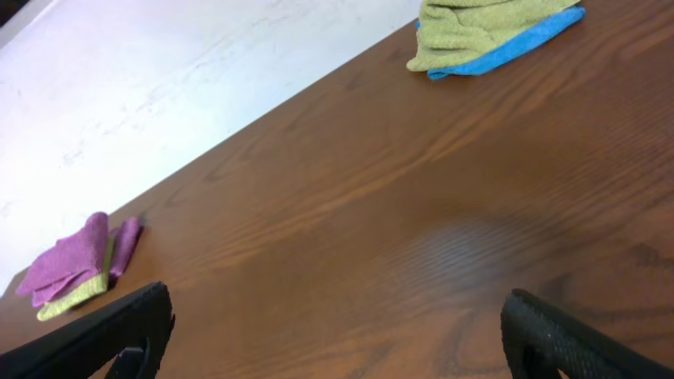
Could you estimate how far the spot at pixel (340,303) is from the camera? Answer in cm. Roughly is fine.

Estimated at 36 centimetres.

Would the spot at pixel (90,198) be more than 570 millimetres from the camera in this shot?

Yes

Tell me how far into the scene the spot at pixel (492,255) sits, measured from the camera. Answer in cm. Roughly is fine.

The spot at pixel (492,255) sits about 31 centimetres away.

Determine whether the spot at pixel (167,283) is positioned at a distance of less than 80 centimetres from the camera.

Yes

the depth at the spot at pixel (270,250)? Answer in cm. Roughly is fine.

About 47 centimetres from the camera.

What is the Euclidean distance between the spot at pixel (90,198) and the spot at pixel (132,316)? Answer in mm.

Around 940 millimetres, point to point.

